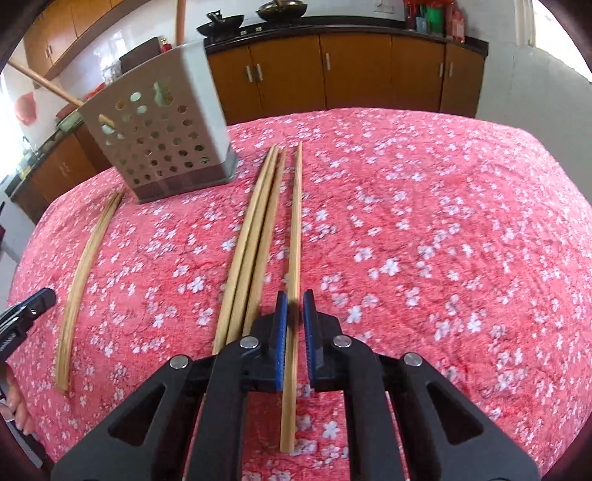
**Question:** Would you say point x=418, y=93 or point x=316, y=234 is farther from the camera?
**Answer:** It's point x=418, y=93.

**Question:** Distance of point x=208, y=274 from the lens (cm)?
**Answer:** It's roughly 15.5 cm from the lens.

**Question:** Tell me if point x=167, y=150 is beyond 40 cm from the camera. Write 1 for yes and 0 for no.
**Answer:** 0

